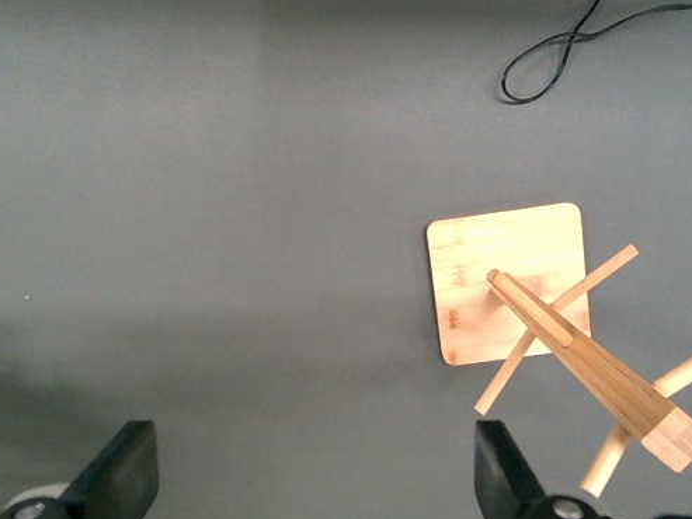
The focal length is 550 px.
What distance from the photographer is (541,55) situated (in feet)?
1.805

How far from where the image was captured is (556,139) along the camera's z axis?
563mm

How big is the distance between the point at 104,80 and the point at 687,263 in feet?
2.136

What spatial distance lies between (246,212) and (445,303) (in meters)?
0.236

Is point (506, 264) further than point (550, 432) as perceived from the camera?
No

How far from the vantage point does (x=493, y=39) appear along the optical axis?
549mm

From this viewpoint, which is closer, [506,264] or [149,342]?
[506,264]

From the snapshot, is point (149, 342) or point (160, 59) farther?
point (149, 342)

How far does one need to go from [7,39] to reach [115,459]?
60.2 cm

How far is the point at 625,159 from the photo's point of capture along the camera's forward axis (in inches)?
22.21

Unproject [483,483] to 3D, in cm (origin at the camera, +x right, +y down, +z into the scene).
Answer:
(3.5, 5.7, 13.9)

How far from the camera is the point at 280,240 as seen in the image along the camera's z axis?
590mm

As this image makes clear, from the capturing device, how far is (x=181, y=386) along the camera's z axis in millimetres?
621

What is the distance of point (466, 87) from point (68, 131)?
1.403ft

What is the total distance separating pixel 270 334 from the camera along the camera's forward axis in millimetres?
607

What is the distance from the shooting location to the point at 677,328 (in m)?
0.591

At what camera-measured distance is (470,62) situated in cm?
55.3

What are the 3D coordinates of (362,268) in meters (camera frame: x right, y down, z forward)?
(0.018, 0.010, 0.592)

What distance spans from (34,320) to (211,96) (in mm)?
326

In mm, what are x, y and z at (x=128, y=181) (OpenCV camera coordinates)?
(-237, -85, 585)

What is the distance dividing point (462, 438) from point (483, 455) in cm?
51.3
